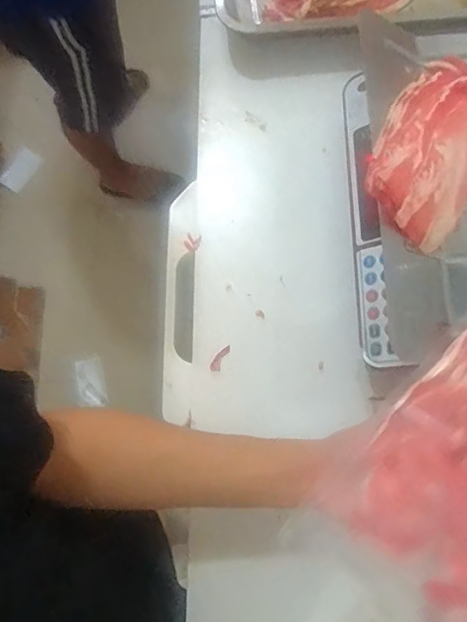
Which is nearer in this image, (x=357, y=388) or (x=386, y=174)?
(x=386, y=174)

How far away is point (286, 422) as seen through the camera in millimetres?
541

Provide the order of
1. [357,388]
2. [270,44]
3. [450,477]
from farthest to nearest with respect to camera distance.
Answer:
[270,44] → [357,388] → [450,477]

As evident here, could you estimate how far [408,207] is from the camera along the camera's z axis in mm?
411

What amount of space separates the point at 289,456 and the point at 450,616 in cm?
16.3

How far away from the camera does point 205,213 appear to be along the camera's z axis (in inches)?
23.56

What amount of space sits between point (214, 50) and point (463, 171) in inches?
14.18

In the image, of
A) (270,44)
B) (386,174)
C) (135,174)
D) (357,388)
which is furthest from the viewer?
(135,174)

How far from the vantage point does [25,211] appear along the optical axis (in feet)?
6.057

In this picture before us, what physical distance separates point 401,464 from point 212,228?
0.347 metres

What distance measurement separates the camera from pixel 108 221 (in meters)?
1.886

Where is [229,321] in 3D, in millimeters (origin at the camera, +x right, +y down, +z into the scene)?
(-4, 13, 557)

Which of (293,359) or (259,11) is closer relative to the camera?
(293,359)

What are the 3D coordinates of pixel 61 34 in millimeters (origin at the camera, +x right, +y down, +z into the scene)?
(-337, -542, 959)

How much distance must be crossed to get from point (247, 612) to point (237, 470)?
0.584 ft

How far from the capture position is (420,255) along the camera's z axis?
43.5cm

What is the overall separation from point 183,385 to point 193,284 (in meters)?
0.120

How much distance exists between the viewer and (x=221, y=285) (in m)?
0.566

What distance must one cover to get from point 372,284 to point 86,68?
0.928m

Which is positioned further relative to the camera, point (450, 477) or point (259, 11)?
point (259, 11)

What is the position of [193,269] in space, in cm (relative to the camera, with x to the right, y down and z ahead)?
(-4.7, -4.9, 57.8)

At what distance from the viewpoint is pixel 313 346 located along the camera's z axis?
0.542 m

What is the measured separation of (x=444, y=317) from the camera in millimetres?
433
